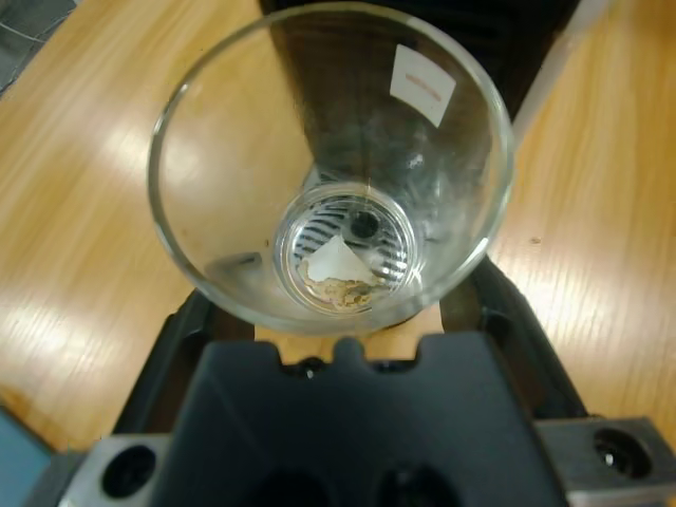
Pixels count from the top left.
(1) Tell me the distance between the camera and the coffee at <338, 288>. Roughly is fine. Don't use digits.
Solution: One hundred thirty-eight millimetres
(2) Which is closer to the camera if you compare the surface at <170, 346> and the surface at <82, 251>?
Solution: The surface at <170, 346>
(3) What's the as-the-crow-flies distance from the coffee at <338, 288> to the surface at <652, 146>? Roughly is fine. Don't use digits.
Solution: Two hundred two millimetres
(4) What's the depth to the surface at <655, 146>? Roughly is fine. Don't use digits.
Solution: One hundred seventy-seven millimetres
